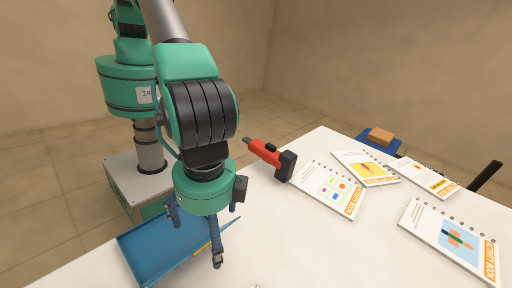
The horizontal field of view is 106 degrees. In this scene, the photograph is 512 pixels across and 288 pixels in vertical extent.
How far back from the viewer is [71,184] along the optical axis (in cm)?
156.1

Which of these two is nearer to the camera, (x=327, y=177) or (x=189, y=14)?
(x=327, y=177)

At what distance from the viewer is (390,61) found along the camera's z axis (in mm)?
2814

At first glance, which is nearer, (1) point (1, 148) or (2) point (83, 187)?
(2) point (83, 187)

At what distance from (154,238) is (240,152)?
1.73 meters

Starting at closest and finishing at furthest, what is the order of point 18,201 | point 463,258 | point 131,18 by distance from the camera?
point 463,258 < point 131,18 < point 18,201

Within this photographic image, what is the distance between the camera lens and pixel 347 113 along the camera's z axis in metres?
3.44

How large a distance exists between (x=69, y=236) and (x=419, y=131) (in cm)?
395.0

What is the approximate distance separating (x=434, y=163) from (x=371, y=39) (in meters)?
1.96

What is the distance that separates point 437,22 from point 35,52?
436.3 cm

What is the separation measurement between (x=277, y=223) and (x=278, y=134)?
2168 millimetres

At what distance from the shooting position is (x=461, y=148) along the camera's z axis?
259.4 centimetres

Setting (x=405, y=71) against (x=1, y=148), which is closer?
(x=1, y=148)

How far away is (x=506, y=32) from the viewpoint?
6.837 ft

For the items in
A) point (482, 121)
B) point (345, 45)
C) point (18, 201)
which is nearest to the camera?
point (18, 201)

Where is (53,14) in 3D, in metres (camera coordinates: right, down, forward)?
(-1.880, -1.202, 1.824)

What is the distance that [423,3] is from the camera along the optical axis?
7.950 feet

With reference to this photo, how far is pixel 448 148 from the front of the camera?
2681 mm

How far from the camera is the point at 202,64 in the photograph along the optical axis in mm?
255

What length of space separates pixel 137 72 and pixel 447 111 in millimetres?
3485

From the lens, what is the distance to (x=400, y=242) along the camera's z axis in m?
0.66

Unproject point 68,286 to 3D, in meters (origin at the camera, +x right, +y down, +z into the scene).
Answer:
(-0.417, 0.317, 0.437)

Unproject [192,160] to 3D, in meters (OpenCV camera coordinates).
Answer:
(-0.085, 0.022, 0.262)
